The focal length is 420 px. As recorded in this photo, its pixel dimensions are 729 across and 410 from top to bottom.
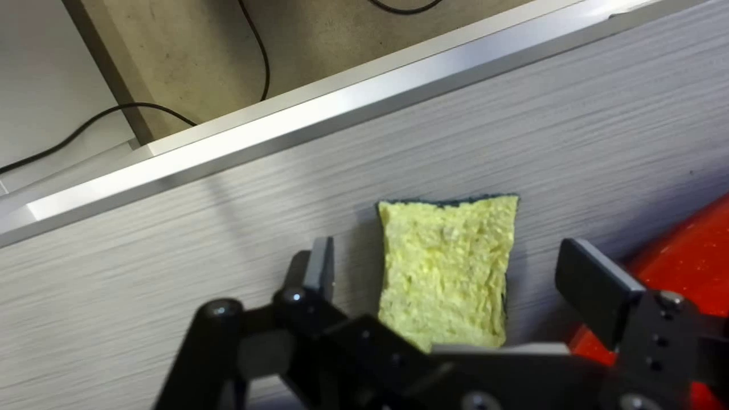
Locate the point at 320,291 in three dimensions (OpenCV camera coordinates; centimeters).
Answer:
(-1.3, 2.6, 12.4)

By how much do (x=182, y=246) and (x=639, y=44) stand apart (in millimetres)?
189

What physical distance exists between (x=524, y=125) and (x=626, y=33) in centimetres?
4.4

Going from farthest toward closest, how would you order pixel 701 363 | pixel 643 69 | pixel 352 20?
1. pixel 352 20
2. pixel 643 69
3. pixel 701 363

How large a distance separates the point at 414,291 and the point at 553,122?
0.082 m

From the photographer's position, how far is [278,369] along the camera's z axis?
0.382 ft

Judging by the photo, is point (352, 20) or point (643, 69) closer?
point (643, 69)

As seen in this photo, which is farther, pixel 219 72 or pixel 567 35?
pixel 219 72

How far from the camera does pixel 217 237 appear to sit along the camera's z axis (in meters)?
0.174

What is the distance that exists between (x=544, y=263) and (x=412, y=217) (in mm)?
66

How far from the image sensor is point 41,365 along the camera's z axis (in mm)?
201

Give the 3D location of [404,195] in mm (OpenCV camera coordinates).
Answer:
(16, -4, 167)

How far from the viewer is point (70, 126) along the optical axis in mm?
828

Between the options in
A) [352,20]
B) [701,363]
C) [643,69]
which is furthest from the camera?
[352,20]

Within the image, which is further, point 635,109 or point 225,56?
point 225,56

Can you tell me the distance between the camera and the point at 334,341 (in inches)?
3.60

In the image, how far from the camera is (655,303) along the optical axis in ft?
0.372

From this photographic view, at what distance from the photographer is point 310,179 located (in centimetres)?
16.4

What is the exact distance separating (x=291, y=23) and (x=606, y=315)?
100.3 cm

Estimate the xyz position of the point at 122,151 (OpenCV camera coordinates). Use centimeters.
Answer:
(-55.0, -12.3, 95.2)

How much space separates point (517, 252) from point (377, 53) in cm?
92.6

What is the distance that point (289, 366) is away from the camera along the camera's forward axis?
11.7 centimetres

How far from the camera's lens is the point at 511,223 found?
0.154 m
